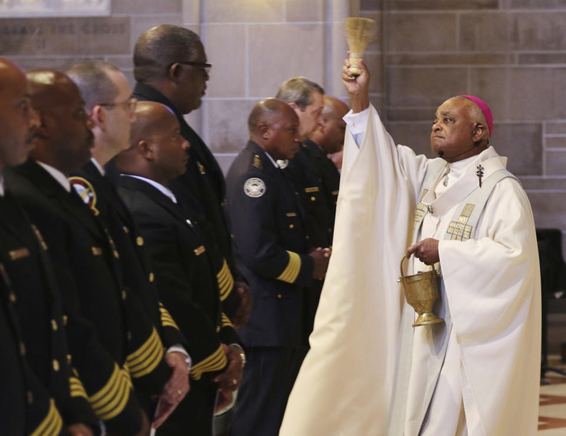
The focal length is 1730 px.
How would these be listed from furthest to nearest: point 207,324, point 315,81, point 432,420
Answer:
point 315,81 > point 432,420 > point 207,324

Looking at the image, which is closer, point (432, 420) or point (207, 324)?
point (207, 324)

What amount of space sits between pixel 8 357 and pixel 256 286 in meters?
6.07

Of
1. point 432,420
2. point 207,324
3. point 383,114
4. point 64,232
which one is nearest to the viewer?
point 64,232

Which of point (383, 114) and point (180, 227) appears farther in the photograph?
point (383, 114)

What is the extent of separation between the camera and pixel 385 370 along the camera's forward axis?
846 centimetres

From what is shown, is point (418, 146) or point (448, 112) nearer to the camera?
point (448, 112)

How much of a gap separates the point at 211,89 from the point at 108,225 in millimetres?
8877

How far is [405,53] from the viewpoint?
720 inches

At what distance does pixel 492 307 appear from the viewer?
25.7 feet

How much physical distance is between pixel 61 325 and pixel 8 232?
31 centimetres

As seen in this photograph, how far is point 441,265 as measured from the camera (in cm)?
792

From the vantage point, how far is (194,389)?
21.6ft

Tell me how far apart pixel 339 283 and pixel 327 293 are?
0.10 meters

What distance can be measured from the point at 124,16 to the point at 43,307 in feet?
33.6

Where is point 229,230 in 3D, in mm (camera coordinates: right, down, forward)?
(-241, 57, 7715)

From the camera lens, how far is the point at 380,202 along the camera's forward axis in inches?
343

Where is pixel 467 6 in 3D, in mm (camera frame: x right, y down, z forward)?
(1934, -2225, 18109)

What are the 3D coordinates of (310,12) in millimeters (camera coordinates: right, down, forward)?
(224, -1681, 14070)

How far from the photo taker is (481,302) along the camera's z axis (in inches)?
308

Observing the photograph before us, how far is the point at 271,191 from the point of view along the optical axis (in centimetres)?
970

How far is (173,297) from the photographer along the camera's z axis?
6.16m

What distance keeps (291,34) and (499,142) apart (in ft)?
15.9
